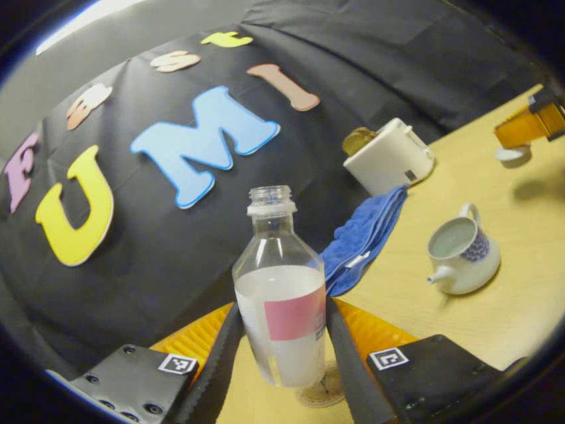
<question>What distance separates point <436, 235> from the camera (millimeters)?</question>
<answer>198</answer>
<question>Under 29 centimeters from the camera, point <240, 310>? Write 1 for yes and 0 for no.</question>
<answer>1</answer>
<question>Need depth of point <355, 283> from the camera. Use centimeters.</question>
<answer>37.8</answer>
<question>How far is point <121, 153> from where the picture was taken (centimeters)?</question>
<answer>46.1</answer>
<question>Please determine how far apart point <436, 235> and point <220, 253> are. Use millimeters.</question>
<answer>443</answer>
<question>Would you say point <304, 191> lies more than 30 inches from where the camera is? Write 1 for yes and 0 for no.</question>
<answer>0</answer>
